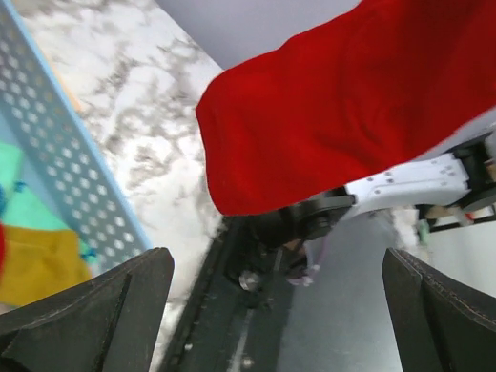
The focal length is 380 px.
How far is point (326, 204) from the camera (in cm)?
42.9
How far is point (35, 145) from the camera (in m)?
0.329
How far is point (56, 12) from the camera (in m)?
0.438
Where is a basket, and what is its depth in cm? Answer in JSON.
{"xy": [30, 114], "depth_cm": 32.2}
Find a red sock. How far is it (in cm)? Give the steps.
Location: (364, 91)
Edges: (357, 7), (435, 144)
Apparent span = √((435 − 357)² + (144 − 7)²) = 158 px
Actual span ≈ 6.5 cm
Depth = focal length × actual span / apparent span = 380 × 6.5 / 158 = 15.6 cm
